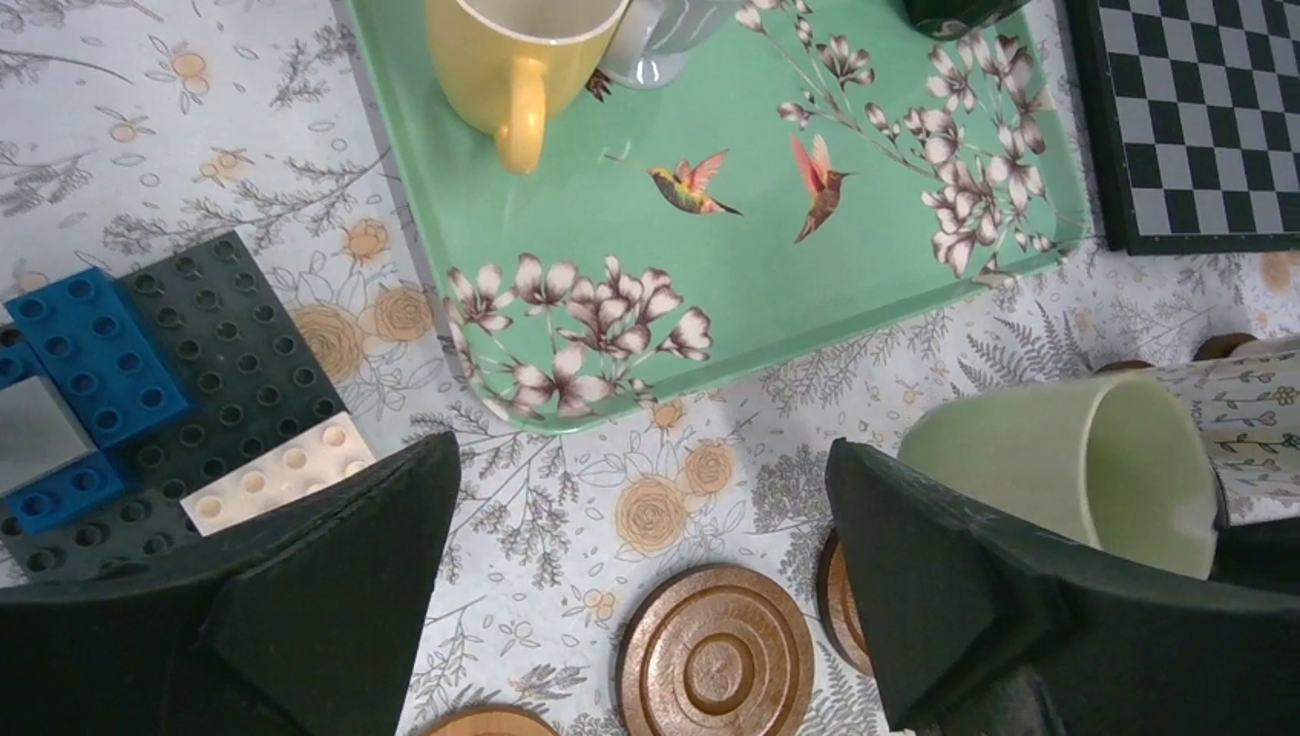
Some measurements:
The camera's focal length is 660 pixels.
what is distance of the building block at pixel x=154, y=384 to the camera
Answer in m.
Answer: 0.252 metres
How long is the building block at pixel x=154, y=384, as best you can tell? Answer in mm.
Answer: 64 millimetres
